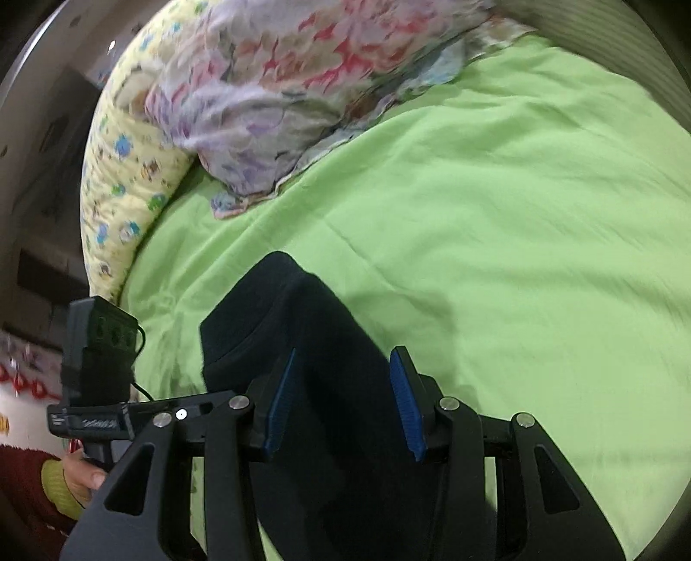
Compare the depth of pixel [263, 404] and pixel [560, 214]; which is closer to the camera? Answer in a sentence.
Pixel [263, 404] is nearer the lens.

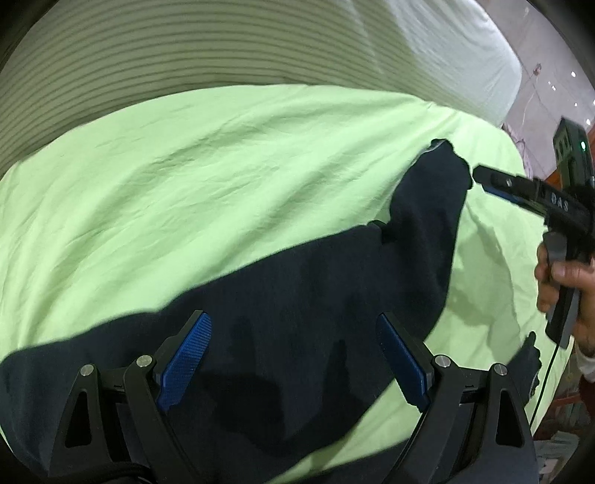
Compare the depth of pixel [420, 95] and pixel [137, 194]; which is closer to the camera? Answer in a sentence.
Pixel [137, 194] is nearer the lens.

